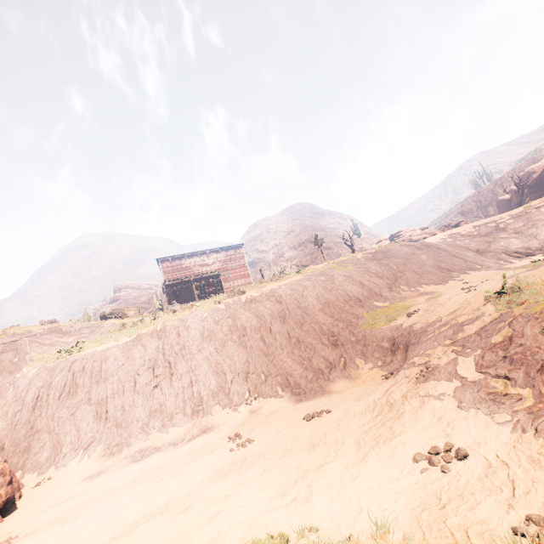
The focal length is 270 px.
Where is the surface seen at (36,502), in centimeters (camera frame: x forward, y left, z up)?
(779, 673, -661)

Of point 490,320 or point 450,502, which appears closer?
point 450,502

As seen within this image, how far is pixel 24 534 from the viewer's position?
6.10 metres

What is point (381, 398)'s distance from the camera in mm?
6656

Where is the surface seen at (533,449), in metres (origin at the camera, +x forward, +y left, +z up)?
(3.56, -3.42, -2.32)

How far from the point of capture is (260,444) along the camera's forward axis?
23.3ft

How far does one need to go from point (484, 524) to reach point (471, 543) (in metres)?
0.31

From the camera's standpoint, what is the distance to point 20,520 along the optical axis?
22.7ft

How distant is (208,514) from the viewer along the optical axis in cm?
463

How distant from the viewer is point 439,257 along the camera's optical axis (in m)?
18.9

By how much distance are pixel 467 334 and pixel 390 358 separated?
452 cm

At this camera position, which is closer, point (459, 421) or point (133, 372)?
point (459, 421)

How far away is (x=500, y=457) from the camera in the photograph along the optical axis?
370 cm

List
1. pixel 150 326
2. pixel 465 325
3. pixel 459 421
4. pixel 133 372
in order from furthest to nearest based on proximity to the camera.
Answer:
pixel 150 326
pixel 133 372
pixel 465 325
pixel 459 421

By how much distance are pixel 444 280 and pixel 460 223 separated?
26.4 m

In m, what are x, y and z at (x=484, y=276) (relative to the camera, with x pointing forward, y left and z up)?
(15.00, -11.70, -0.26)

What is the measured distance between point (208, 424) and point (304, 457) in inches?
234

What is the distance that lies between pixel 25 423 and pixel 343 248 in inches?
1663

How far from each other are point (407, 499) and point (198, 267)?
30753mm

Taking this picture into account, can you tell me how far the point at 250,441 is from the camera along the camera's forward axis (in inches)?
290

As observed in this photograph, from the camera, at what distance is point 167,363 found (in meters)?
13.0

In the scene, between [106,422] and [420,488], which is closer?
[420,488]

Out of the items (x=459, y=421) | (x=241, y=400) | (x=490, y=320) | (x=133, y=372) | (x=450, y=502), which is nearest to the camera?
(x=450, y=502)
